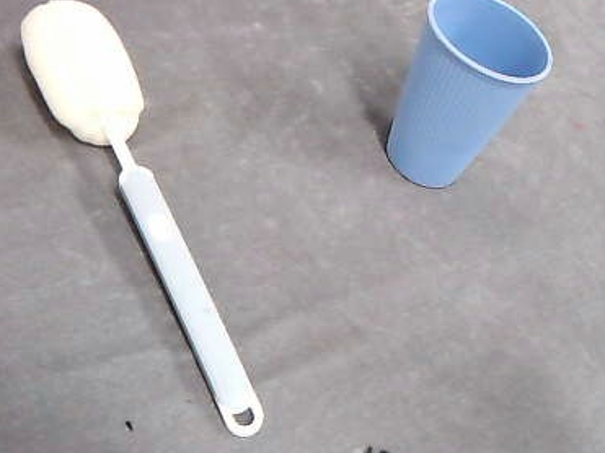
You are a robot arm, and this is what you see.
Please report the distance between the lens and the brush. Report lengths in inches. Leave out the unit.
15.6
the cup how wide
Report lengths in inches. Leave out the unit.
2.8
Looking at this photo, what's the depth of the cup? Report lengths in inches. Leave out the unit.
17.3
